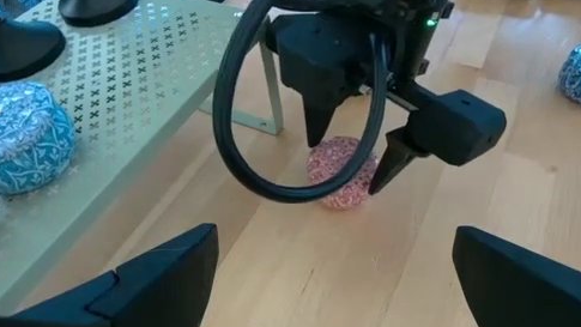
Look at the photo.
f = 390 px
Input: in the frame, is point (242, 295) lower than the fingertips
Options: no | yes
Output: yes
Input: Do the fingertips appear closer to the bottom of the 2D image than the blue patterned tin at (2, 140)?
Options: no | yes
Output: yes
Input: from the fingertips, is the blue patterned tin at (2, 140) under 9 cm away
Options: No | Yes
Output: No
